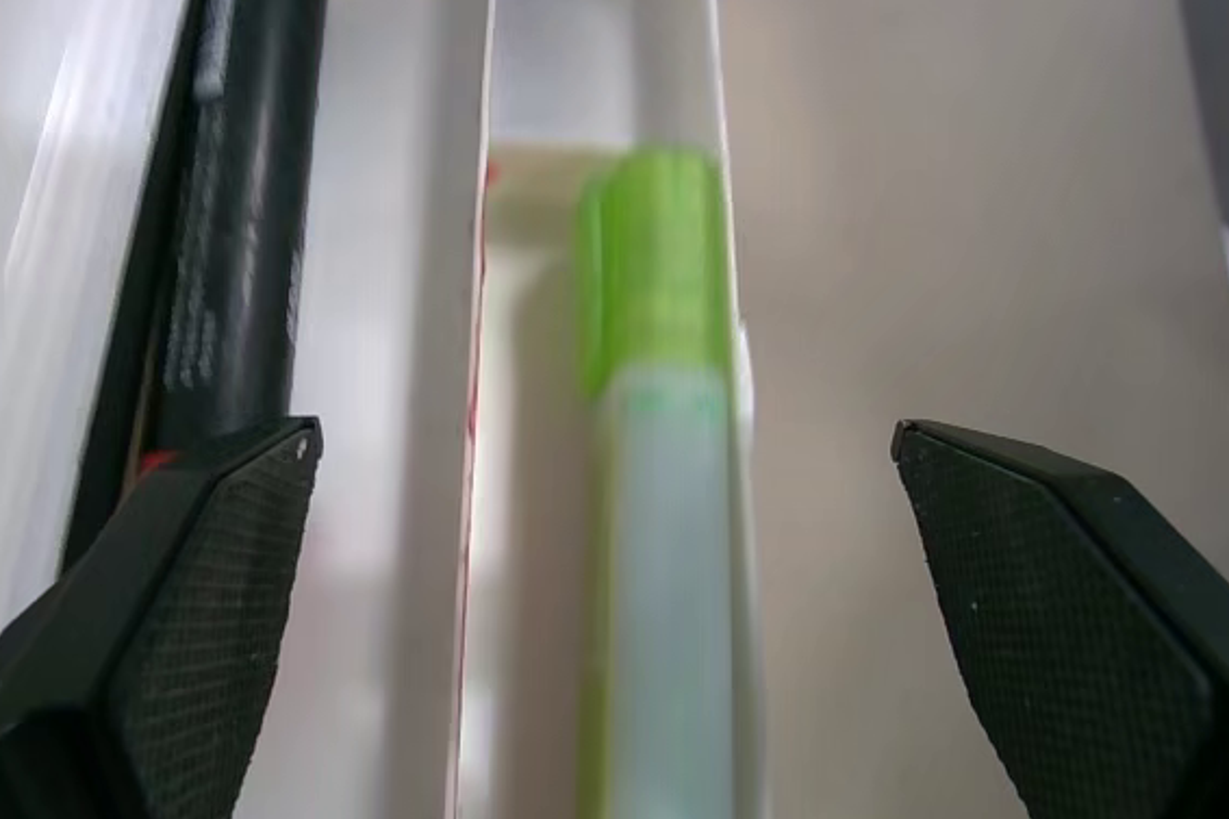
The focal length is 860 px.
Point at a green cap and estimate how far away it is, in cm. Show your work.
Pixel: (652, 244)
Endpoints: (578, 272), (726, 268)
Size in the image = sqrt((726 - 578)^2 + (272 - 268)^2) = 148 px
Physical size: about 2.5 cm
Distance = focal length * physical size / size in the image = 860 * 2.5 / 148 = 14.5 cm
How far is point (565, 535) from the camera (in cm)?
13.5
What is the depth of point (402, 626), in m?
0.129
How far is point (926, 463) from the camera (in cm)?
9.8
